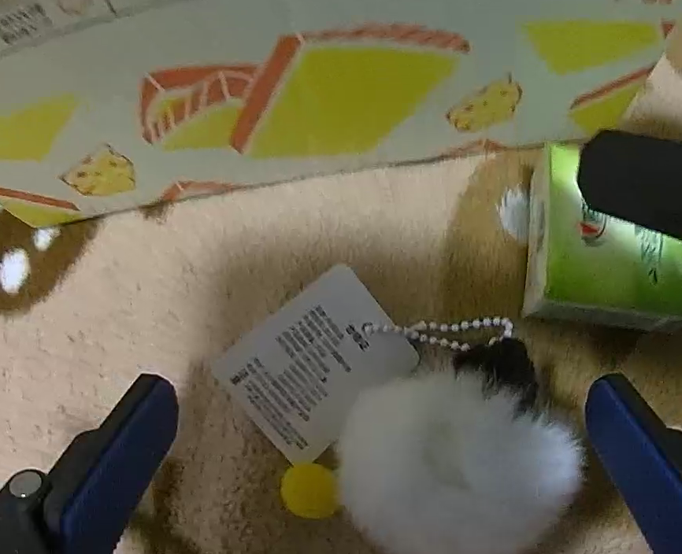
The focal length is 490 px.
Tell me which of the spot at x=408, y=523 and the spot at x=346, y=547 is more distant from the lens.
the spot at x=346, y=547
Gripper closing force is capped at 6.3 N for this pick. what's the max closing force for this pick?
The closing force is capped at 6.3 N.
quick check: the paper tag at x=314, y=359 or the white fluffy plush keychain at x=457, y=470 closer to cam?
the white fluffy plush keychain
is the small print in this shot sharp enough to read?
no, too blurry
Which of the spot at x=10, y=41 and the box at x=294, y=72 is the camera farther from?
the box at x=294, y=72
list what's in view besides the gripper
fluffy white plush, paper tag, bead chain, green box, patterned box, tan fabric
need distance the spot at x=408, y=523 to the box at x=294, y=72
113 millimetres
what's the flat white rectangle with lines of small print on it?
a paper tag
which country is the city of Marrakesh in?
Marrakesh is in Morocco.
